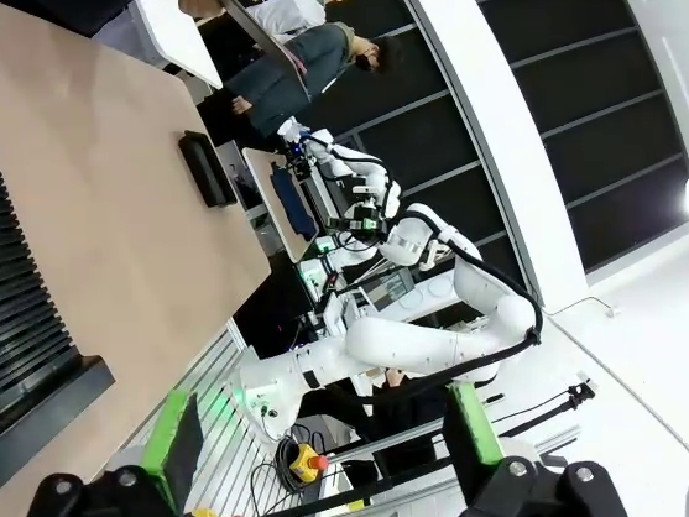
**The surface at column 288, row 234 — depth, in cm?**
212.0

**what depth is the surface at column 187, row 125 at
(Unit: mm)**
1011

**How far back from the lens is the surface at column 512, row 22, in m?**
4.324

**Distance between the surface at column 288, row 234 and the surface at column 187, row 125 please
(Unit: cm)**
113.4

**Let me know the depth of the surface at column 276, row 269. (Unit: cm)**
203.8

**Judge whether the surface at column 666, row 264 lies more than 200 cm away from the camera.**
Yep.

